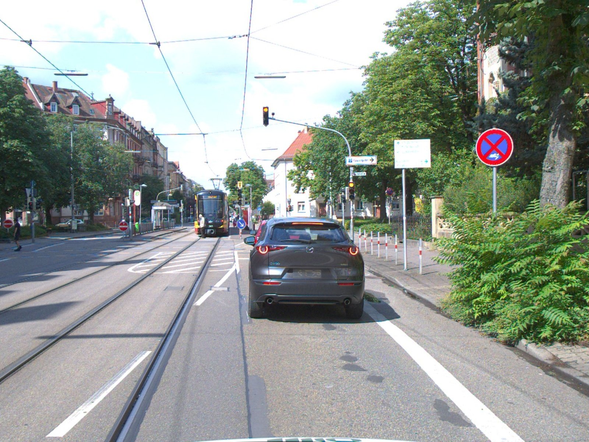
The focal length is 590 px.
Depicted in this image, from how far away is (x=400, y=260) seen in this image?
64.4 feet

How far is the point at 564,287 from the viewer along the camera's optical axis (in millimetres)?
7536

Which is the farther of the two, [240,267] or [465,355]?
[240,267]

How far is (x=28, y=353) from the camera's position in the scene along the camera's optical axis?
6781 millimetres

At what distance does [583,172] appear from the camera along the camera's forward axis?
16658 millimetres

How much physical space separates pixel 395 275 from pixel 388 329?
7.39 m

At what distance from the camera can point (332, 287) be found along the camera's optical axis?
28.2 ft

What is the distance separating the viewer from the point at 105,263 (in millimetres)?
20389

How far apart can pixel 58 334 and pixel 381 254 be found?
15985 millimetres

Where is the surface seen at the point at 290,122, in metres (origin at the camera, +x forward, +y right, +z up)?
(28.53, -0.20, 4.50)

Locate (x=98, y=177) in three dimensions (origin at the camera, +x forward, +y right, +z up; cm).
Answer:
(7274, -2409, 509)

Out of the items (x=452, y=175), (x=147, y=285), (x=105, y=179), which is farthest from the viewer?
(x=105, y=179)

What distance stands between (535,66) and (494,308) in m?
3.39

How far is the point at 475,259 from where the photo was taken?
9561mm

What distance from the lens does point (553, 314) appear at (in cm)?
725

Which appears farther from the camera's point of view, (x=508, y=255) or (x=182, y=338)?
(x=508, y=255)

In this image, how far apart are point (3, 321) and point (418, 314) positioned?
259 inches

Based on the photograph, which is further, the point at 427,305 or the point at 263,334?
the point at 427,305

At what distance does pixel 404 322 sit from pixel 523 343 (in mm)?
1982

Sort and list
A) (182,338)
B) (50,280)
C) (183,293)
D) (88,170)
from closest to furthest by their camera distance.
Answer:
(182,338), (183,293), (50,280), (88,170)

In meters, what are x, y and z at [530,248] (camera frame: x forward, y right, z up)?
(8.12, 3.20, -0.35)

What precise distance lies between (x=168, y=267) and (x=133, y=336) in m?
10.5

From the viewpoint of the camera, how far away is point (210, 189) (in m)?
47.3
